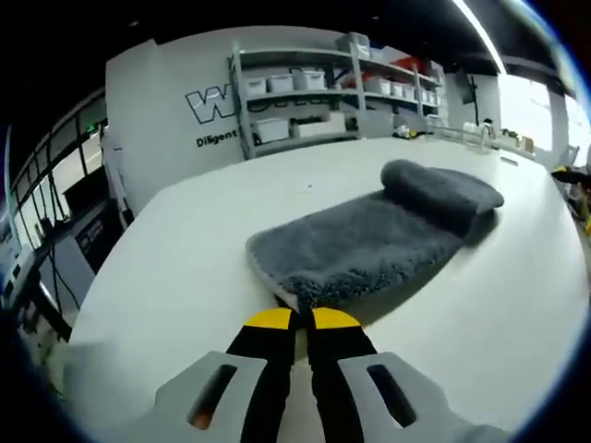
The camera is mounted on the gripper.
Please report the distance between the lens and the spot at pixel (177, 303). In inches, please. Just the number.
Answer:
6.6
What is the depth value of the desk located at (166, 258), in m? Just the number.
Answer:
0.244
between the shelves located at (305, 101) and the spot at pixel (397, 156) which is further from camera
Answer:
shelves located at (305, 101)
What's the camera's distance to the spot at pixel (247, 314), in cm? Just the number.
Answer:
15.3
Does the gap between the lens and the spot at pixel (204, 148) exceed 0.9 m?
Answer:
Yep
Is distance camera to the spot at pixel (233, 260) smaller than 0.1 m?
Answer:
Nope
